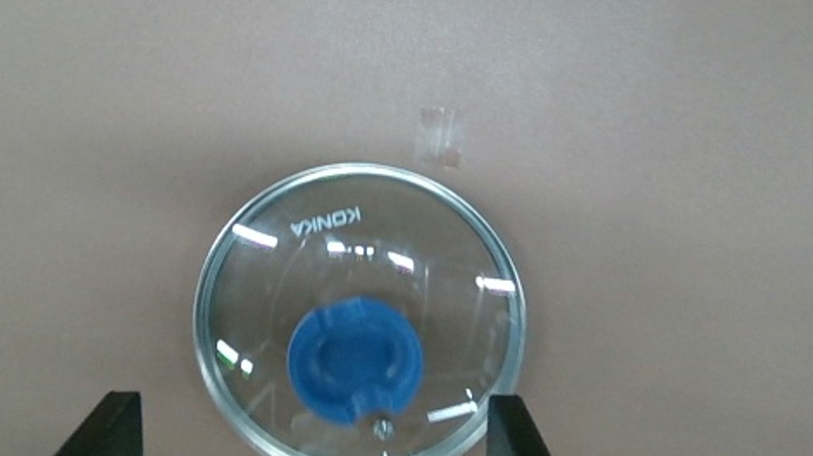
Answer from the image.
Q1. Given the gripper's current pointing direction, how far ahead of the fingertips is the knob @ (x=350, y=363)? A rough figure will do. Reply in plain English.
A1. Looks like 13 cm.

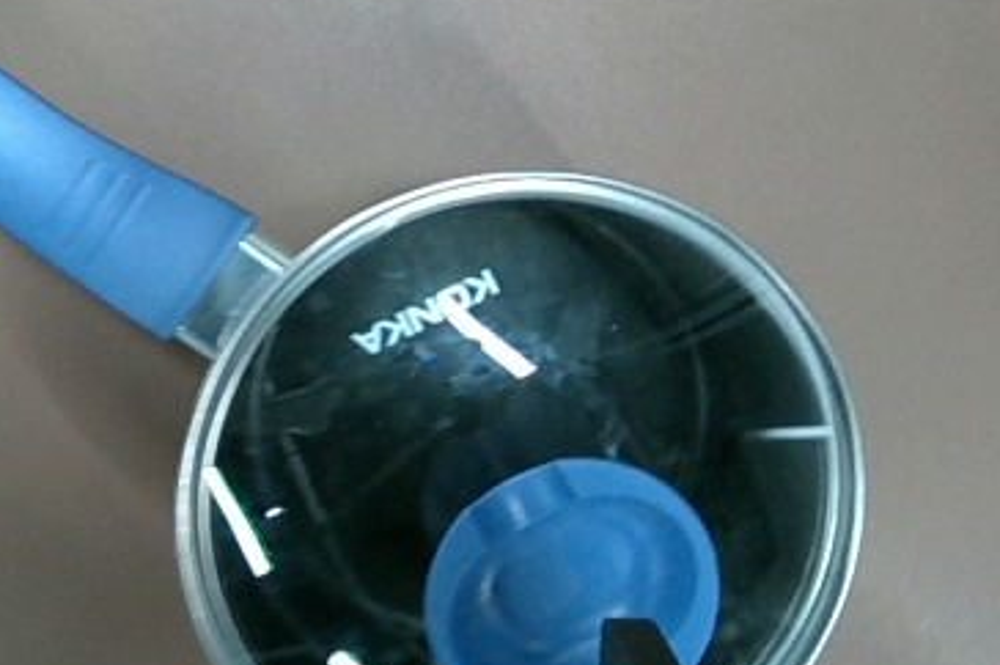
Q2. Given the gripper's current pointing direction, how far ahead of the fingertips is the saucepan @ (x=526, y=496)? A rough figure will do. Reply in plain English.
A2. Looks like 5 cm.

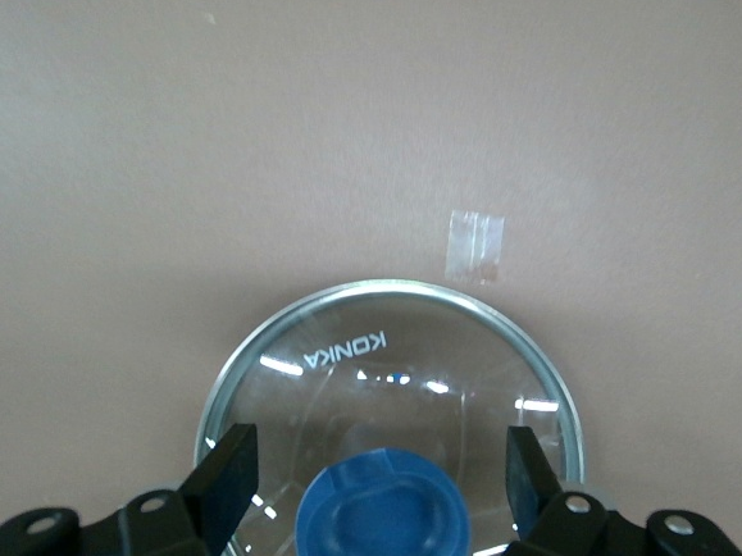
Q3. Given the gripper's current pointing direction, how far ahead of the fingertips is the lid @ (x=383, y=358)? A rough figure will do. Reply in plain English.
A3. Looks like 6 cm.

